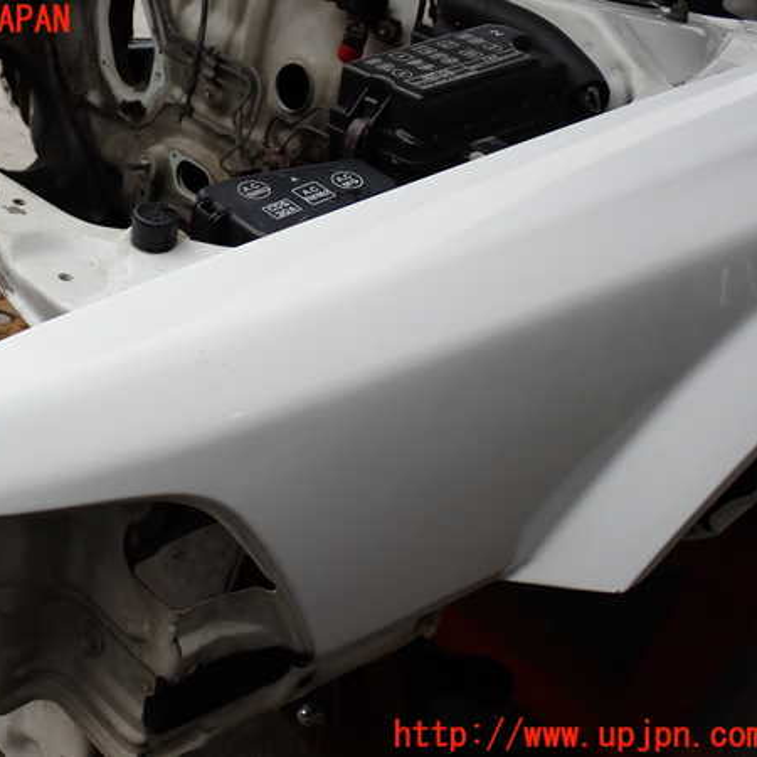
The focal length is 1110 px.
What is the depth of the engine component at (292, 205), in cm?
97.9
